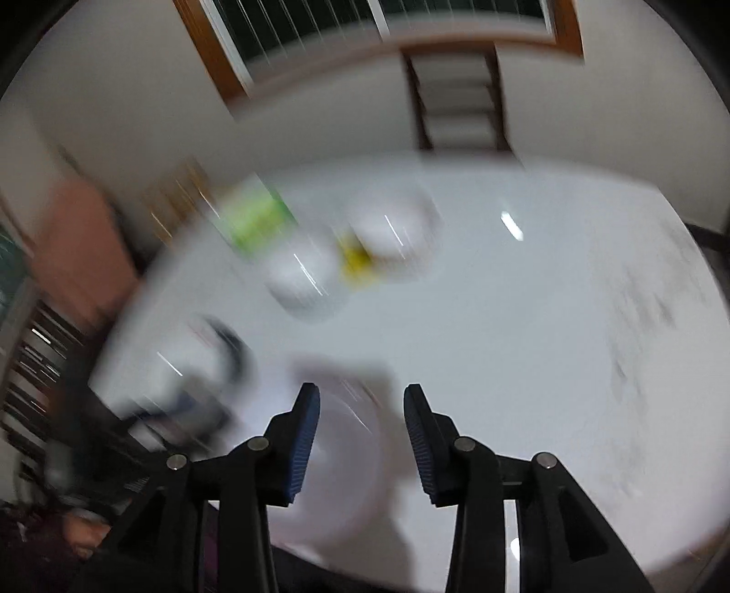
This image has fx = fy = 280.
How far away does the surface at x=391, y=209 sit from the point where this was shot? I need it in cm. Reply in plain English.
Roughly 39.4 centimeters.
How far away does the surface at x=566, y=168 sit from the point where this was shot? I need it in cm. Reply in plain English.
Roughly 40.1 centimeters.
How far away does the surface at x=351, y=482 sit from the point where this was shot? I need it in cm. Reply in plain English.
Roughly 22.7 centimeters.
How far away does the surface at x=380, y=528 sit from the point where this was shot? I need it in cm. Reply in plain English.
Roughly 19.5 centimeters.
How far away does the surface at x=451, y=147 sit from the point where this was shot? I need it in cm. Reply in plain English.
Roughly 90.5 centimeters.
How far away does the surface at x=365, y=532 sit from the point where this was shot? I need it in cm. Reply in plain English.
Roughly 19.6 centimeters.
Tell me how far into the scene the surface at x=392, y=374 sits, measured from the camera. I need it in cm. Reply in plain English.
Close to 28.1 centimeters.
